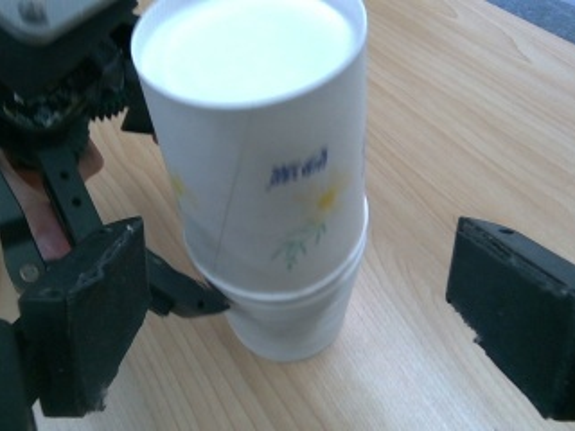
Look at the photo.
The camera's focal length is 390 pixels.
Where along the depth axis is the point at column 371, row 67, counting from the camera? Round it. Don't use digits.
thirty-five centimetres

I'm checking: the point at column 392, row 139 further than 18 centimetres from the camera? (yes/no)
yes

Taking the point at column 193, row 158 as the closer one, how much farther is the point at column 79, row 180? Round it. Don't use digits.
three centimetres

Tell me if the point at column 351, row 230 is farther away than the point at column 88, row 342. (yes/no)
yes

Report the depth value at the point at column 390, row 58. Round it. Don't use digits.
thirty-six centimetres

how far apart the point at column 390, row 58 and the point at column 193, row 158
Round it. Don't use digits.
thirty-one centimetres

